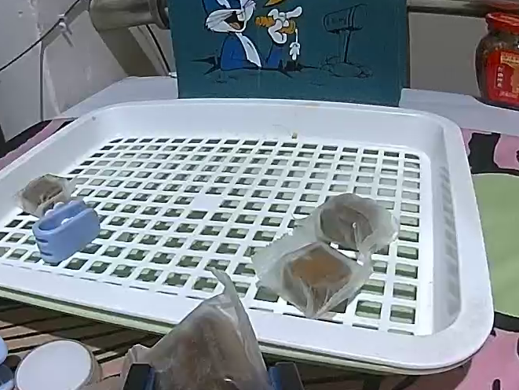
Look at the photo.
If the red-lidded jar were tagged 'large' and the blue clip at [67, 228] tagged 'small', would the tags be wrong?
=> No
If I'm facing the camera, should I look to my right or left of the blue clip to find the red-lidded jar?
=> Left
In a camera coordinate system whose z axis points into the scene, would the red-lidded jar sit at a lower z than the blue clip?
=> No
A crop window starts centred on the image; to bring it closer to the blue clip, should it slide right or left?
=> Left
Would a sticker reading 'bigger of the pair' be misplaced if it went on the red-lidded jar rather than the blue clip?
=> No
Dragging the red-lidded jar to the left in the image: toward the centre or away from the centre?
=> Toward the centre
